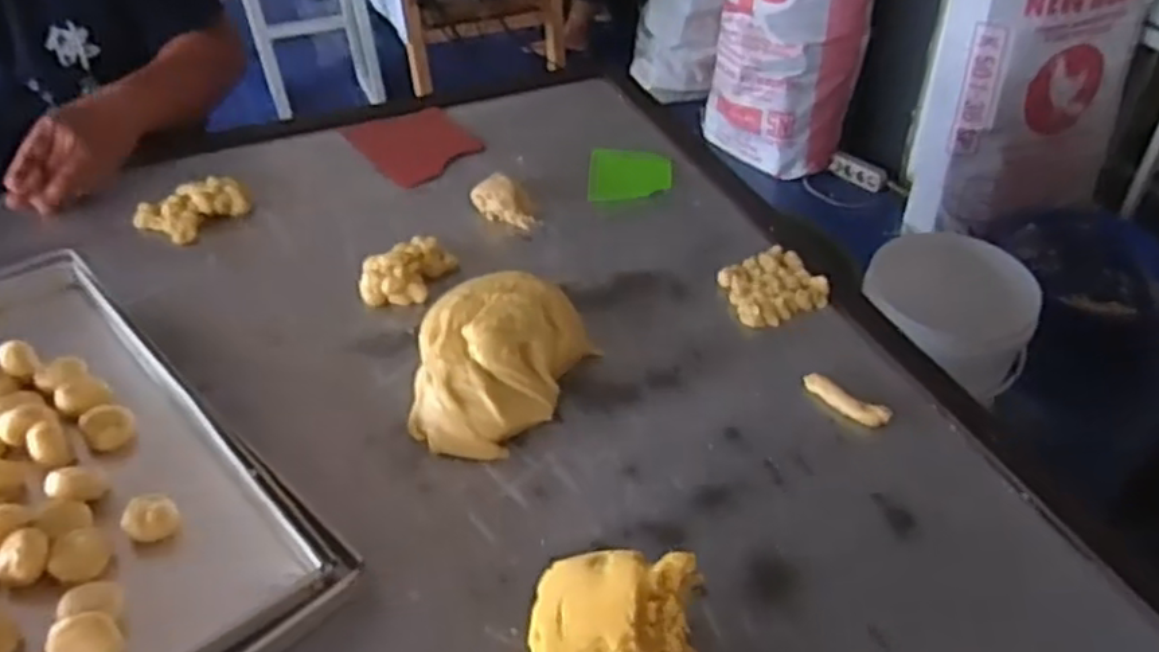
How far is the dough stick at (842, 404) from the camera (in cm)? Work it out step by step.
Opposite edges: (802, 380), (889, 423)
Actual size ~ 9.4 cm
Size in pixels = sqrt((889 - 802)**2 + (423 - 380)**2) = 97 px
Focal length ~ 870 px
Distance from the camera = focal length * actual size / size in pixels = 870 * 9.4 / 97 = 84.3 cm
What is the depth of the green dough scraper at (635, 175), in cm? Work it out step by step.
Opposite edges: (588, 175), (673, 175)
Actual size ~ 11.2 cm
Size in pixels = 673 - 588 = 85 px
Distance from the camera = focal length * actual size / size in pixels = 870 * 11.2 / 85 = 114.6 cm
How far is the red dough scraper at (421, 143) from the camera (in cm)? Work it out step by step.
Opposite edges: (342, 131), (484, 147)
Actual size ~ 19.1 cm
Size in pixels = sqrt((484 - 342)**2 + (147 - 131)**2) = 143 px
Distance from the camera = focal length * actual size / size in pixels = 870 * 19.1 / 143 = 116.2 cm
